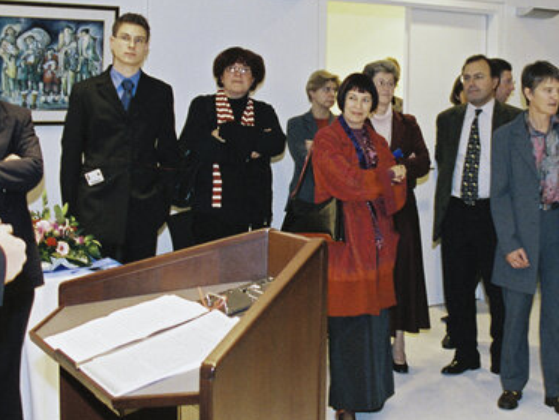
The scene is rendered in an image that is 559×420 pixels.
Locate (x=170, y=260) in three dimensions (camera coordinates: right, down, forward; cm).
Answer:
(-29, 13, 209)

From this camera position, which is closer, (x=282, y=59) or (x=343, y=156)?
(x=343, y=156)

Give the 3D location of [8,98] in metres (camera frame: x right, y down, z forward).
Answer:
(-1.67, -0.70, 4.79)

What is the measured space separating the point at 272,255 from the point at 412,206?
7.91ft

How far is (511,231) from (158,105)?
2.03m

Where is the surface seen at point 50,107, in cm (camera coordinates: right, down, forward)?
(-145, -66, 492)

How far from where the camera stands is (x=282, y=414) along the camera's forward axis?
5.87ft

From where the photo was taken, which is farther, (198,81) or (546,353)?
(198,81)

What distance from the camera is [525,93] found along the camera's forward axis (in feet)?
12.9

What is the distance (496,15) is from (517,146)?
305cm

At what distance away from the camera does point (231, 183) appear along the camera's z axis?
446 cm

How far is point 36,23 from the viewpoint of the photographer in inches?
188

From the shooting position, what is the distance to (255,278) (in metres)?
2.30

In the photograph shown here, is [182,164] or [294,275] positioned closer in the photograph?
[294,275]

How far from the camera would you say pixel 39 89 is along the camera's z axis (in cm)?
487

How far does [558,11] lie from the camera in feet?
21.1

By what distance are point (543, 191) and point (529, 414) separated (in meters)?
1.19

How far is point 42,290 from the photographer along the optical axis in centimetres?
360

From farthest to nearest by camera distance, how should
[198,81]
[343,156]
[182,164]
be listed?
[198,81] → [182,164] → [343,156]

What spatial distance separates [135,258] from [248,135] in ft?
3.15

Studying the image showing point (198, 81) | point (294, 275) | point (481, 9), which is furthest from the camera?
point (481, 9)

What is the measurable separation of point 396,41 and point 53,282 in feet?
15.0

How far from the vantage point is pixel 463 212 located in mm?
4477
